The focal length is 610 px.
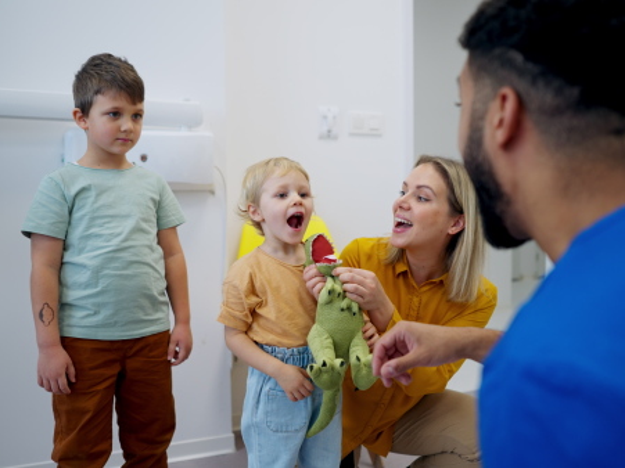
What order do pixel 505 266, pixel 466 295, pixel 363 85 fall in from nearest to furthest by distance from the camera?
pixel 466 295 < pixel 363 85 < pixel 505 266

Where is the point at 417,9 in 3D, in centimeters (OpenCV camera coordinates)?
(79, -168, 451)

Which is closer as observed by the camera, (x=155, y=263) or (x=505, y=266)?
(x=155, y=263)

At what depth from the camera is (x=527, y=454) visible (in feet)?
1.74

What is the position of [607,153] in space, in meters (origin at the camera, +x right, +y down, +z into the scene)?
(0.33, -0.09, 0.68)

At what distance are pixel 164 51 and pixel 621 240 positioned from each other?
1.86 metres

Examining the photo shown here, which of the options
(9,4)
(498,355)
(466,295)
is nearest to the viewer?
(498,355)

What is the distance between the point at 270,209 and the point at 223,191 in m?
0.84

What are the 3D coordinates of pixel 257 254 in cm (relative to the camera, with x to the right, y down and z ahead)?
(-13, 5, 144)

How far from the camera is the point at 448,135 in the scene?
15.6ft

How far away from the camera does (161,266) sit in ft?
5.39

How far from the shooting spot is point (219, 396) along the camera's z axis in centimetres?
220

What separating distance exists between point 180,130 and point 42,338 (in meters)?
0.89

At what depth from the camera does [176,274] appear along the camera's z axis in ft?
5.57

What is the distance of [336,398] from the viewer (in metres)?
1.31

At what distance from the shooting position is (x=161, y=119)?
2021mm

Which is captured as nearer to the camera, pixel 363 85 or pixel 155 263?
pixel 155 263

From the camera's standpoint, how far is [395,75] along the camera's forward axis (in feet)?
8.78

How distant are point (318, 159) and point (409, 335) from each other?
1.52 meters

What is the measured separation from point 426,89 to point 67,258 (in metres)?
3.63

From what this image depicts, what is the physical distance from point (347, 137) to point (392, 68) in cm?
39

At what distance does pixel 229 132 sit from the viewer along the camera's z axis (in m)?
2.42

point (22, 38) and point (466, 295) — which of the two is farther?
point (22, 38)
